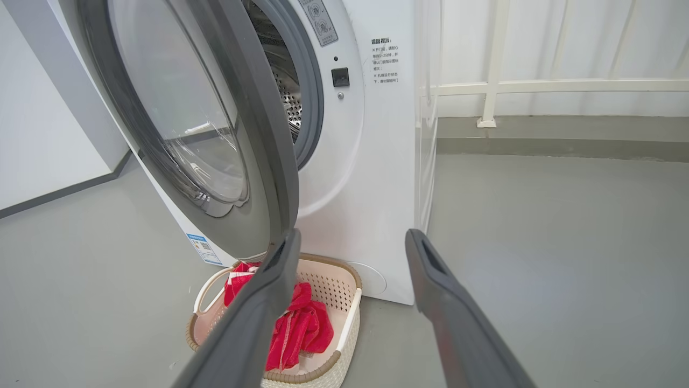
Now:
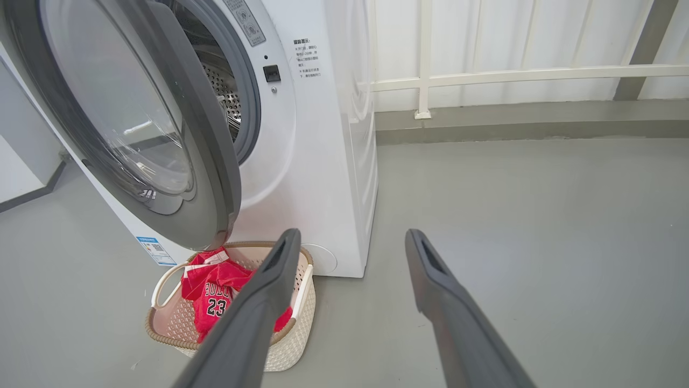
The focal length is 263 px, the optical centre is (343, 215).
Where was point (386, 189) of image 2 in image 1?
[441, 204]
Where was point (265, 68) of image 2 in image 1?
[333, 70]
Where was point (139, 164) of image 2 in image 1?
[193, 165]
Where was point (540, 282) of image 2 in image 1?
[629, 337]
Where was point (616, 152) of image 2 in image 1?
out of view
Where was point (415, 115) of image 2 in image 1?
[478, 123]
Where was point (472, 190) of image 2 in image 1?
[544, 214]
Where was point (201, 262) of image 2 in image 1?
[246, 269]
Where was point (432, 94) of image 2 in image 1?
[499, 101]
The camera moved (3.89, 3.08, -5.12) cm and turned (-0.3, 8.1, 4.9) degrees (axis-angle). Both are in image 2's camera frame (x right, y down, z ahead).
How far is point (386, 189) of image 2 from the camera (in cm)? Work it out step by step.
Match in image 1: (441, 204)
Lens distortion: small
Corrected for the turn = (441, 204) rotated by (0.3, -8.1, -4.9) degrees = (399, 197)
Disparity in x = 399 - 386 = 13 px
Pixels from centre = 399 - 343 = 56 px
Depth = (focal length · move right - pixels from centre · move ahead) / disparity = (263 · 3.89 - 56 · (-5.12)) / 13 = (1023.07 - (-286.72)) / 13 = 1309.79 / 13 = 100.8 cm
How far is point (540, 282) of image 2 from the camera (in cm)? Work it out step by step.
Match in image 1: (629, 337)
Lens distortion: too large to triangulate
Depth ≈ 60.3 cm
